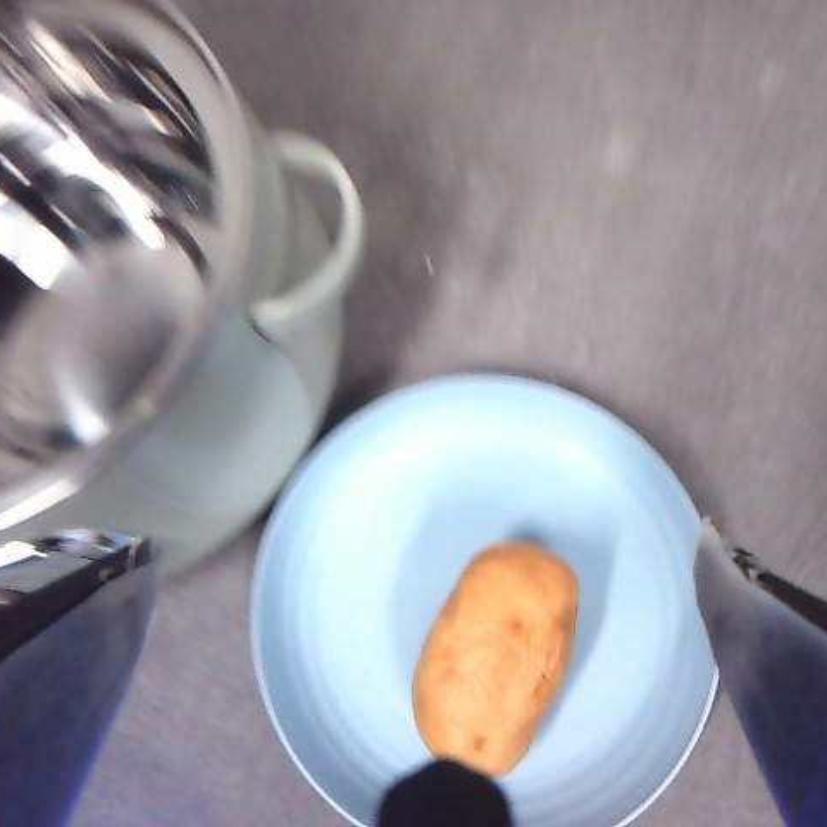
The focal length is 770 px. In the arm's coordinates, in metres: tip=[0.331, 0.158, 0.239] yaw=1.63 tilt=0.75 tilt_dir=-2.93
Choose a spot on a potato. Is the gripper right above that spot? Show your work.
Potato: at (497, 655)
Where the gripper would land: (488, 643)
Gap right in the picture ~ 0.003 m
Gap up in the picture ~ -0.004 m
Picture right, in the arm's axes = (cos(yaw), sin(yaw)) = (cos(1.63), sin(1.63)) = (-0.059, 0.998)
Picture up, in the arm's axes = (-sin(yaw), cos(yaw)) = (-0.998, -0.059)
Move = gap right * picture right + gap up * picture up = 0.003 * (-0.059, 0.998) + (-0.004) * (-0.998, -0.059) = (0.004, 0.003) m
Target = tip + move = (0.331, 0.158) + (0.004, 0.003) = (0.335, 0.161) m
Distance to move = sqrt(0.004**2 + 0.003**2) = 0.005 m
Lined up (within 0.02 m)? 0.005 < 0.02, so yes
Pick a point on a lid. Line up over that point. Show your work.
Lid: at (24, 278)
Where the gripper would land: (488, 643)
Gap right in the picture ~ -0.235 m
Gap up in the picture ~ 0.180 m
Picture right, in the arm's axes = (cos(yaw), sin(yaw)) = (cos(1.63), sin(1.63)) = (-0.059, 0.998)
Picture up, in the arm's axes = (-sin(yaw), cos(yaw)) = (-0.998, -0.059)
Move = gap right * picture right + gap up * picture up = -0.235 * (-0.059, 0.998) + 0.180 * (-0.998, -0.059) = (-0.166, -0.245) m
Target = tip + move = (0.331, 0.158) + (-0.166, -0.245) = (0.165, -0.087) m
Distance to move = sqrt((-0.166)**2 + (-0.245)**2) = 0.296 m
Lined up before the move (within 0.02 m)? 0.296 >= 0.02, so no
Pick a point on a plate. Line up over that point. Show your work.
Plate: at (386, 519)
Where the gripper would land: (488, 643)
Gap right in the picture ~ -0.051 m
Gap up in the picture ~ 0.060 m
Picture right, in the arm's axes = (cos(yaw), sin(yaw)) = (cos(1.63), sin(1.63)) = (-0.059, 0.998)
Picture up, in the arm's axes = (-sin(yaw), cos(yaw)) = (-0.998, -0.059)
Move = gap right * picture right + gap up * picture up = -0.051 * (-0.059, 0.998) + 0.060 * (-0.998, -0.059) = (-0.057, -0.054) m
Target = tip + move = (0.331, 0.158) + (-0.057, -0.054) = (0.274, 0.104) m
Distance to move = sqrt((-0.057)**2 + (-0.054)**2) = 0.079 m
Lined up before the move (within 0.02 m)? 0.079 >= 0.02, so no
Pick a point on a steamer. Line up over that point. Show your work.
Steamer: at (255, 433)
Where the gripper would land: (488, 643)
Gap right in the picture ~ -0.092 m
Gap up in the picture ~ 0.081 m
Picture right, in the arm's axes = (cos(yaw), sin(yaw)) = (cos(1.63), sin(1.63)) = (-0.059, 0.998)
Picture up, in the arm's axes = (-sin(yaw), cos(yaw)) = (-0.998, -0.059)
Move = gap right * picture right + gap up * picture up = -0.092 * (-0.059, 0.998) + 0.081 * (-0.998, -0.059) = (-0.075, -0.097) m
Target = tip + move = (0.331, 0.158) + (-0.075, -0.097) = (0.256, 0.061) m
Distance to move = sqrt((-0.075)**2 + (-0.097)**2) = 0.123 m
Lined up before the move (within 0.02 m)? 0.123 >= 0.02, so no
